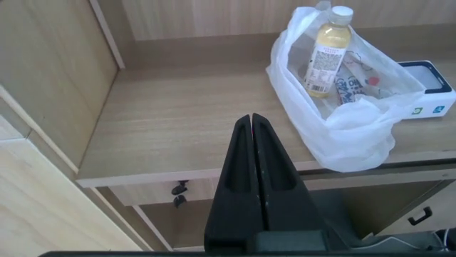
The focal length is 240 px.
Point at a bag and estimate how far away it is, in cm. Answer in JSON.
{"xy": [344, 130], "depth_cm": 34.3}
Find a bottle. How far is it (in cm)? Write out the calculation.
Location: (335, 34)
Opposite edges: (314, 46), (343, 56)
Size in the image = √((343 − 314)² + (56 − 46)²) = 31 px
Physical size ≈ 5.6 cm
Depth = focal length × physical size / size in the image = 240 × 5.6 / 31 = 43.4 cm
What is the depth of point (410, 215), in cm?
76.3
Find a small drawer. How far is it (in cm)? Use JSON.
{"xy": [152, 193], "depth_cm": 47.4}
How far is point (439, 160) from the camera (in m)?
0.498
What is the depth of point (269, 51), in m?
0.638
